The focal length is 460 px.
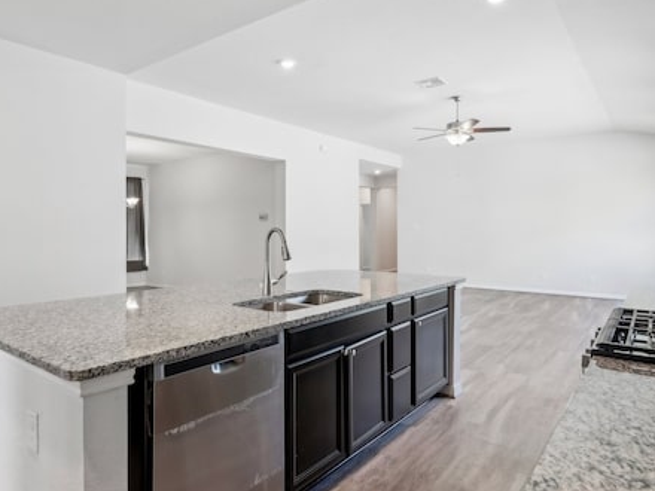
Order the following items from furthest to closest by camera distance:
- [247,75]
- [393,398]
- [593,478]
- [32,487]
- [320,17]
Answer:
1. [247,75]
2. [320,17]
3. [393,398]
4. [32,487]
5. [593,478]

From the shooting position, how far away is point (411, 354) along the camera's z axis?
9.30ft

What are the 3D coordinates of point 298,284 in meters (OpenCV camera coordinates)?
(-0.19, 0.25, 2.91)

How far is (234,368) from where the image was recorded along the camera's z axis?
165cm

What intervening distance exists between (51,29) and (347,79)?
107 inches

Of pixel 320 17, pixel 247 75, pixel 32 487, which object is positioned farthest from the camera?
pixel 247 75

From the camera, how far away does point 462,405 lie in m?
3.24

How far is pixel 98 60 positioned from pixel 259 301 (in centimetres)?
291

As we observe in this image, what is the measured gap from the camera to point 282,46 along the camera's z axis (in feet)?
13.0

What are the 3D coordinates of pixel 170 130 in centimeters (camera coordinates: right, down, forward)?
(-178, -131, 514)

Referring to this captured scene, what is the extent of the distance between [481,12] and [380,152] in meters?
5.89

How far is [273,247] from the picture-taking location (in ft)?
23.4

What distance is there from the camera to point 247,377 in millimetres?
1706

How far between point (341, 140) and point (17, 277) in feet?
18.3

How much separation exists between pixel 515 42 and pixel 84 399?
4043mm

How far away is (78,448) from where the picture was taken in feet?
4.21

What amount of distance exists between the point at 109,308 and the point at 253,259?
5.49 m

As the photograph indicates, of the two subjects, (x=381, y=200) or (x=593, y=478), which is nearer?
(x=593, y=478)

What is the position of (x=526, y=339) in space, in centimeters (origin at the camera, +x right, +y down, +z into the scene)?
(219, 104, 504)

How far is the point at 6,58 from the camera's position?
11.6 feet

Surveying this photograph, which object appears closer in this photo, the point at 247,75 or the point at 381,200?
the point at 247,75

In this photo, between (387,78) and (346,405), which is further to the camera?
(387,78)

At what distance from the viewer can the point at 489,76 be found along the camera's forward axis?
4700mm
